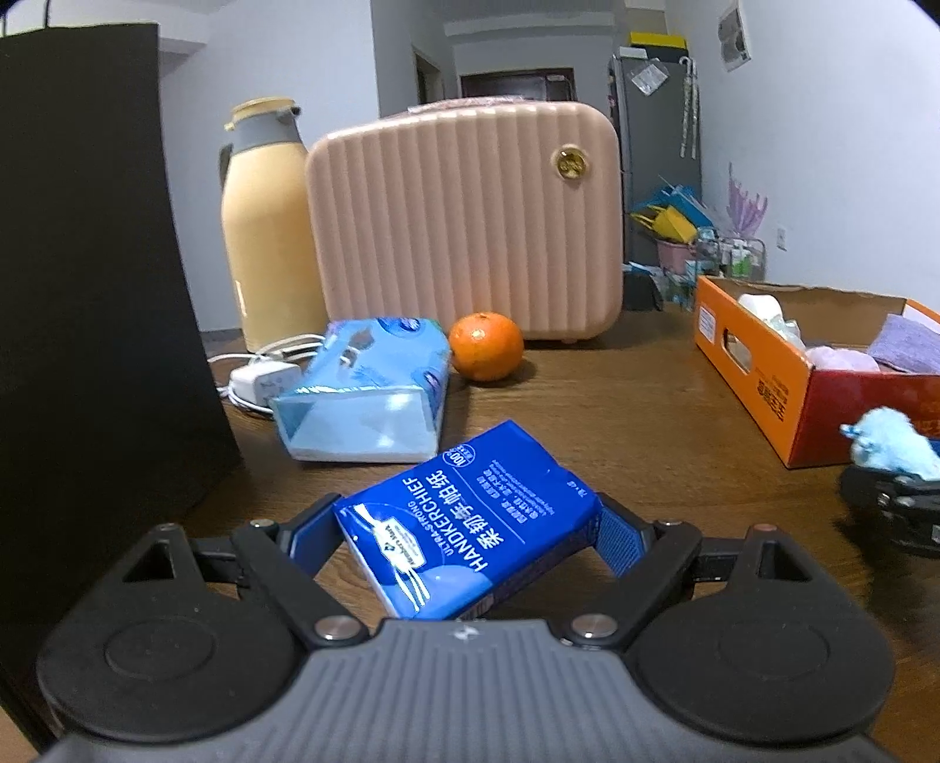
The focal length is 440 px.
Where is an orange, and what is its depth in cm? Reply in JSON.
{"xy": [484, 340], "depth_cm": 35.5}
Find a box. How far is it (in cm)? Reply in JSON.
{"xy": [798, 404], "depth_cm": 21.2}
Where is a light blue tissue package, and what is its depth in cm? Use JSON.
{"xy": [370, 395], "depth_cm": 26.0}
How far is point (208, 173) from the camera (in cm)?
253.9
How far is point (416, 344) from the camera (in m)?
0.313
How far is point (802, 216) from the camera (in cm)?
123.2
